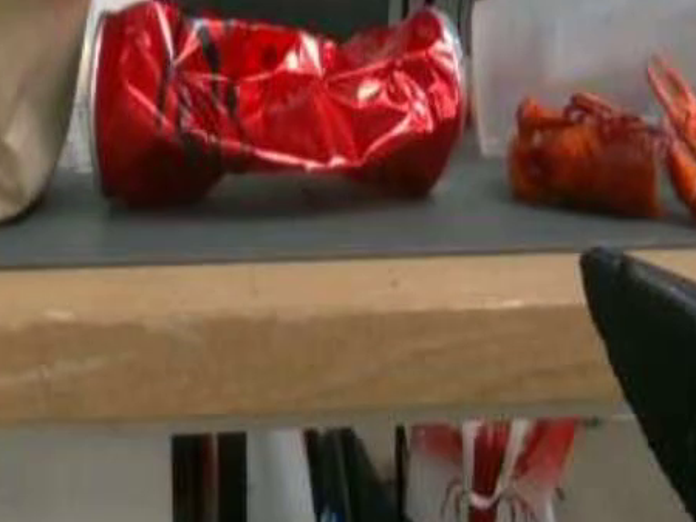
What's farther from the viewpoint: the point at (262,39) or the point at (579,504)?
the point at (579,504)
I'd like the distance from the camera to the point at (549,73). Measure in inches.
13.7 in
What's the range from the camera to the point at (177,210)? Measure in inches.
10.4 in
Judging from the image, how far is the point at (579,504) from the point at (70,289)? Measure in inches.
66.9 in
